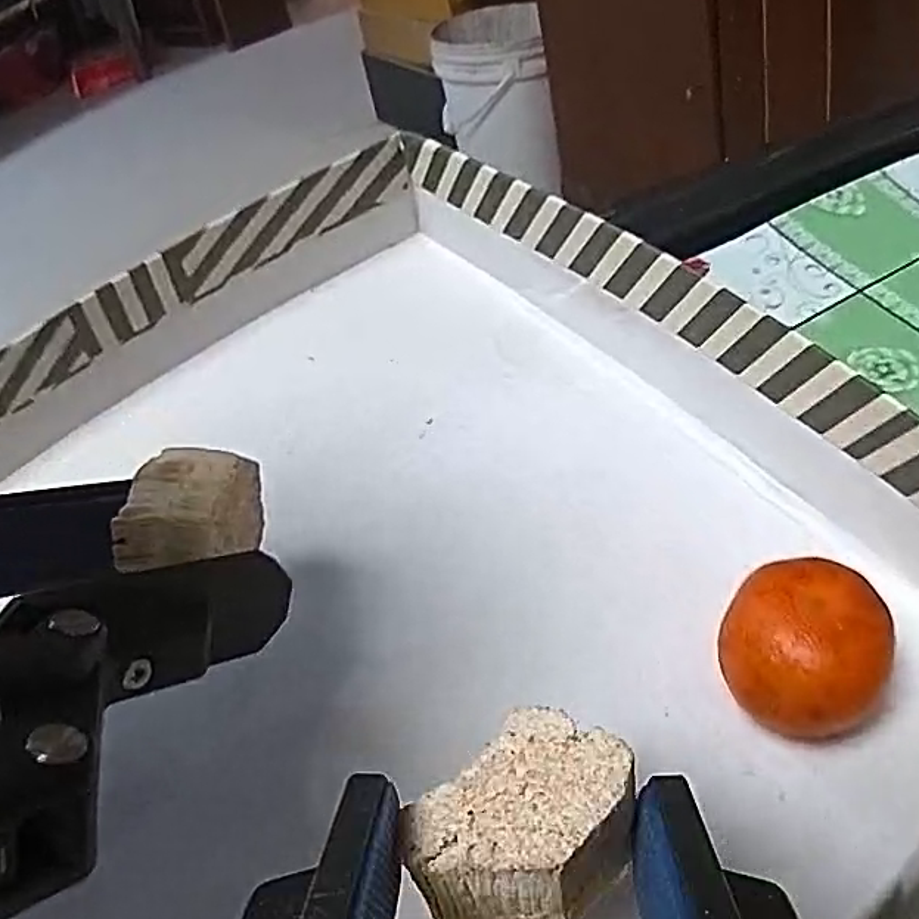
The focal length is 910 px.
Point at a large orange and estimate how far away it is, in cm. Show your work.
Location: (807, 629)
Edge pixels: (769, 726), (842, 565)
Apparent size = √((842 − 769)² + (726 − 565)²) = 177 px
Physical size ≈ 3.1 cm
Distance from the camera = focal length × physical size ÷ apparent size = 910 × 3.1 ÷ 177 = 15.9 cm
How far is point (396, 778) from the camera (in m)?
0.167
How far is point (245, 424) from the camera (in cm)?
22.9
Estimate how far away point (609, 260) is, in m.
0.208
